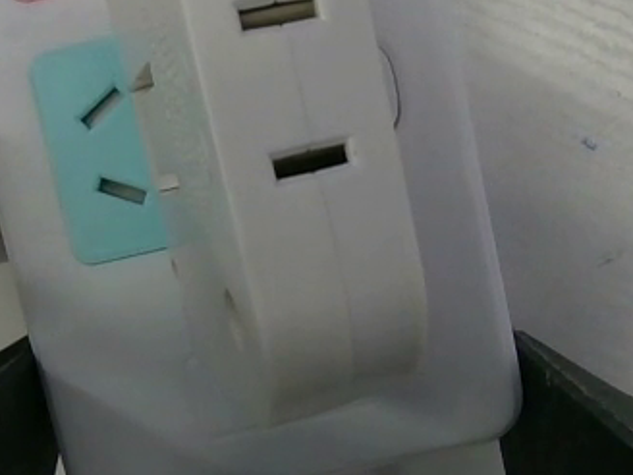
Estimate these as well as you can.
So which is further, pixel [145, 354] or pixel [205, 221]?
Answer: That would be pixel [145, 354].
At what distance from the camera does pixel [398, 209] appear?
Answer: 80 mm or so.
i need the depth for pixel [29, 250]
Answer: Its depth is about 118 mm.
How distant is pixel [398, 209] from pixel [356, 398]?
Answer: About 23 mm, straight-line.
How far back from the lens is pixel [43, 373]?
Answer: Pixel [43, 373] sits about 122 mm away.
